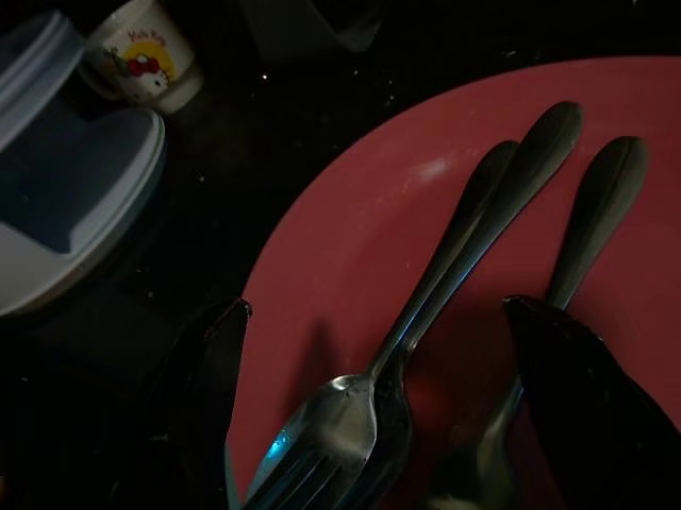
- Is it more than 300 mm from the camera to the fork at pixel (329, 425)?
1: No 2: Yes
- 1
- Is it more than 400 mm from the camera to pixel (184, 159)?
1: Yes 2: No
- 2
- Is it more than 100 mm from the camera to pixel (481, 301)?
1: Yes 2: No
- 1
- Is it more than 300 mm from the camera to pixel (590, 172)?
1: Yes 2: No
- 2
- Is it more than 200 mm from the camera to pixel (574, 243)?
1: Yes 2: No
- 2
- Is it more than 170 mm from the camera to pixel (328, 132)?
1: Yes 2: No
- 1
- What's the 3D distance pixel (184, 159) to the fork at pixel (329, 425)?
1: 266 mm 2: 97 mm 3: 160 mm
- 1
